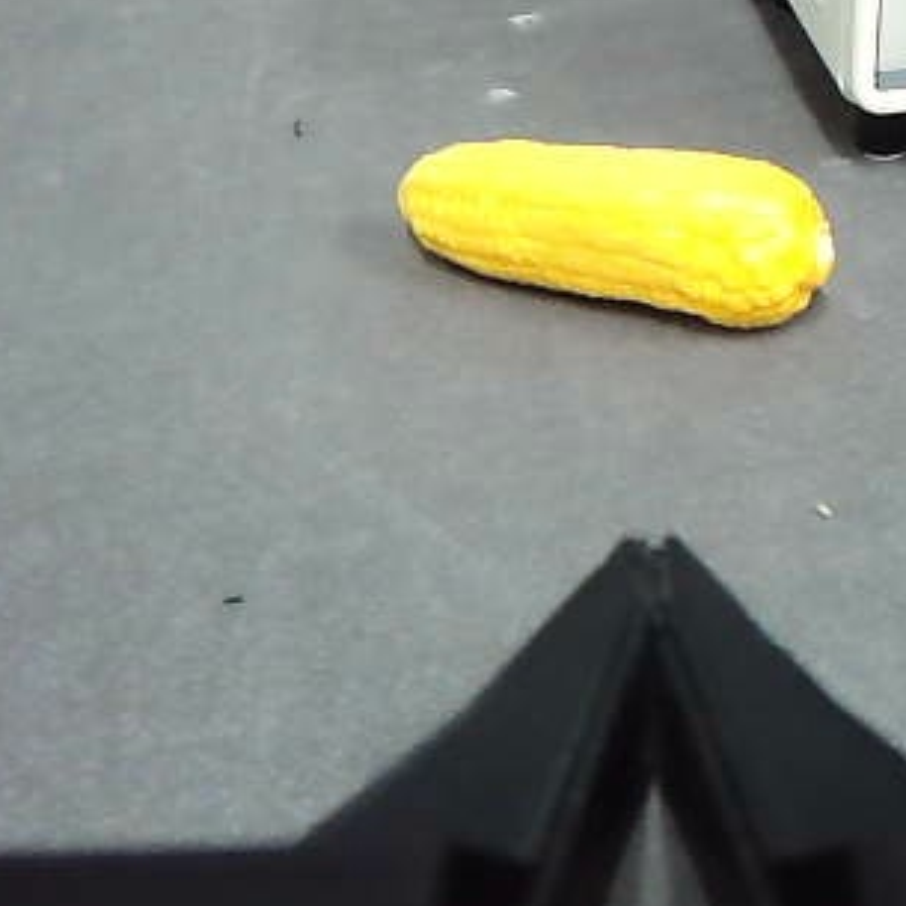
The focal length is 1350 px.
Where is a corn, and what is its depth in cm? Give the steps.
Position in the image: (717, 236)
Edges: (602, 295), (631, 149)
Span in pixels = √((631 − 602)² + (295 − 149)²) = 149 px
True span ≈ 4.1 cm
Depth = focal length × true span / span in pixels = 1350 × 4.1 / 149 = 37.1 cm
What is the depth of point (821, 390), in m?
0.347
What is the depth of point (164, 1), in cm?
61.2
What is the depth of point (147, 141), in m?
0.489
